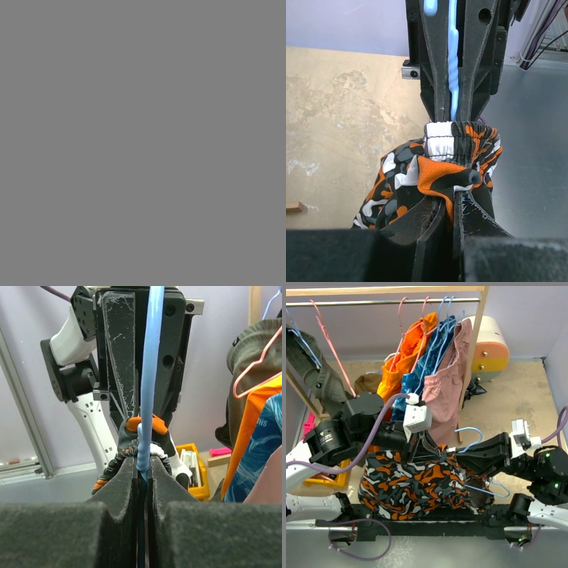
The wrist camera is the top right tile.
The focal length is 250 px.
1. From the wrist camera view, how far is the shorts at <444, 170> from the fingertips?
0.029 m in a straight line.
